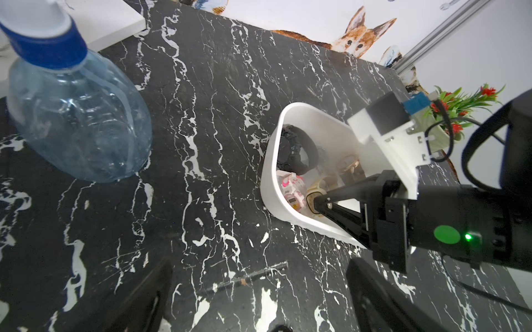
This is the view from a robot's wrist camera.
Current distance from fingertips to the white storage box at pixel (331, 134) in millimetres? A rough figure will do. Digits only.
263

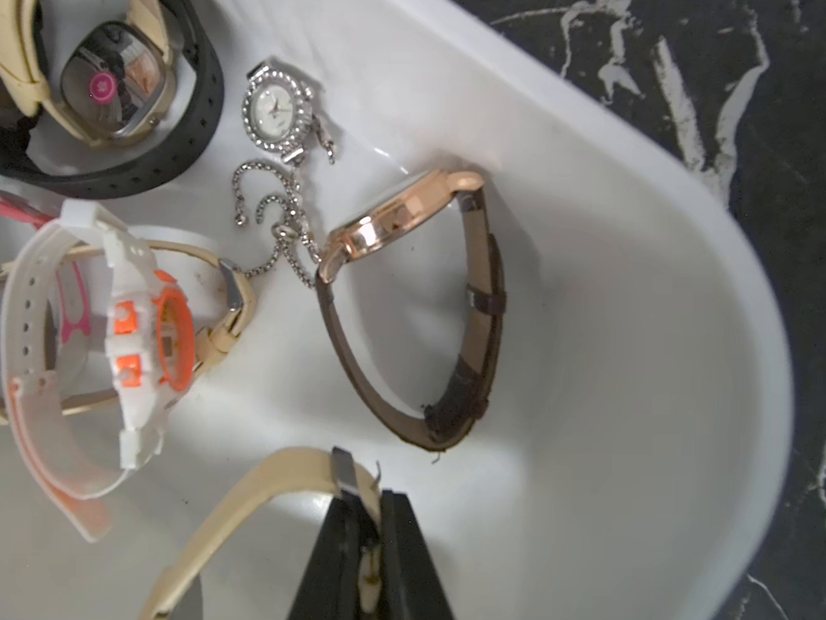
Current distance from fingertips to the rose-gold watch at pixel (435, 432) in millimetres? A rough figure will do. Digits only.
37

